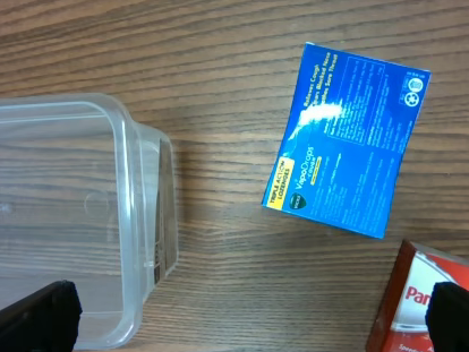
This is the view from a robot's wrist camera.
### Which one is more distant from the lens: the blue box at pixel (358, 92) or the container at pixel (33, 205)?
The container

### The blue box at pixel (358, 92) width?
74 millimeters

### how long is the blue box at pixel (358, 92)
110 millimeters

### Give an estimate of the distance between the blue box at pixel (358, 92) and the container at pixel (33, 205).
269 millimeters

